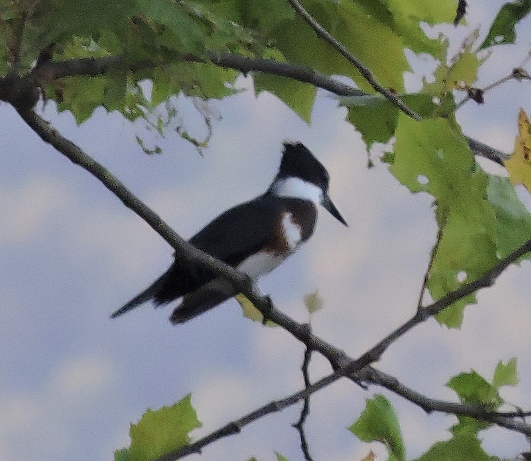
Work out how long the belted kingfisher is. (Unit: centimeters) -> ~31 centimeters
